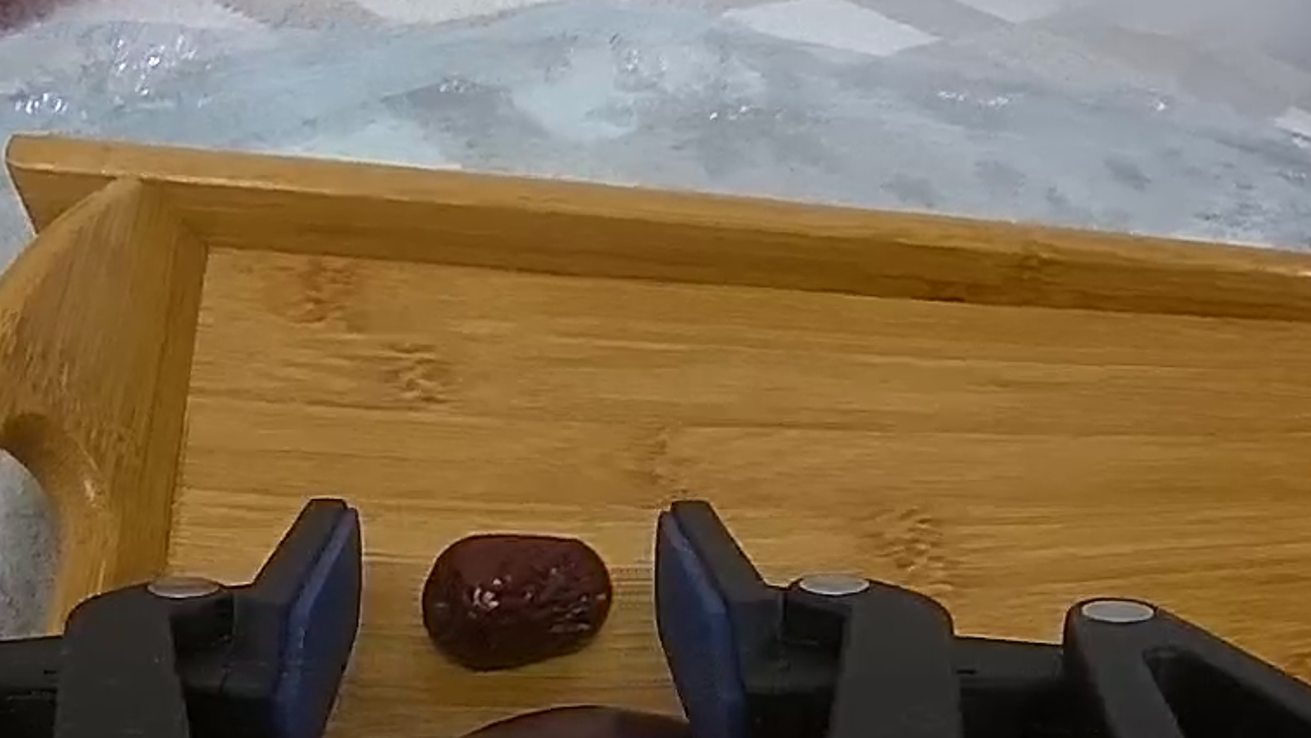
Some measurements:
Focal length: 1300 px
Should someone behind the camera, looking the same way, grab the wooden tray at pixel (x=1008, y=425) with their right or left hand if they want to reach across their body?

left

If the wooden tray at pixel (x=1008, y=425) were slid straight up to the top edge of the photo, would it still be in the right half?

yes

